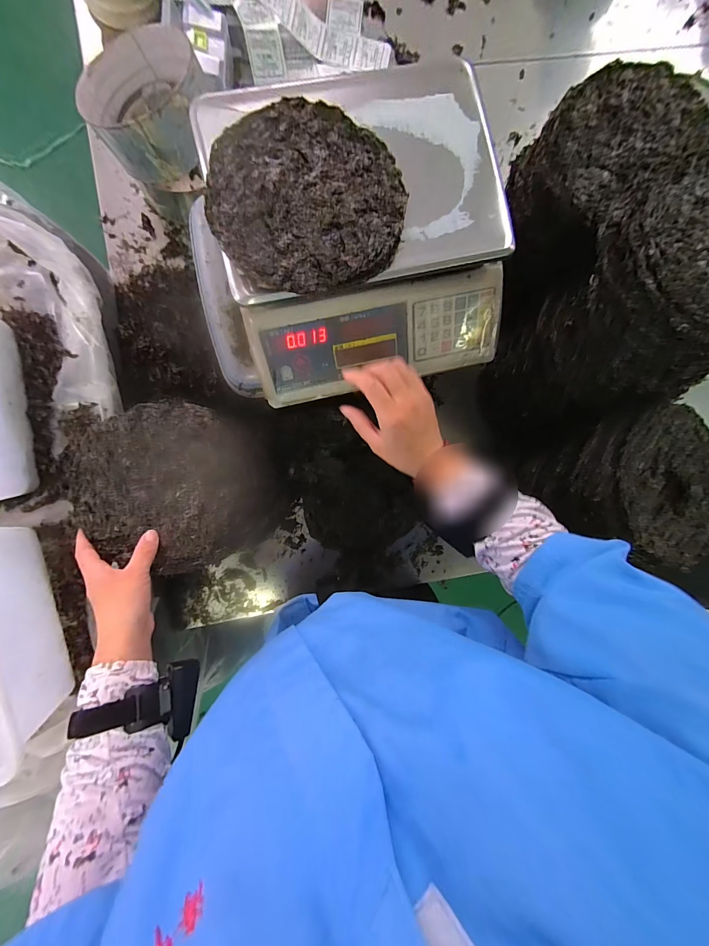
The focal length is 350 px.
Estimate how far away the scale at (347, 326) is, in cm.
42.6
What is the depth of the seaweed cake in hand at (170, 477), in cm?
42.1
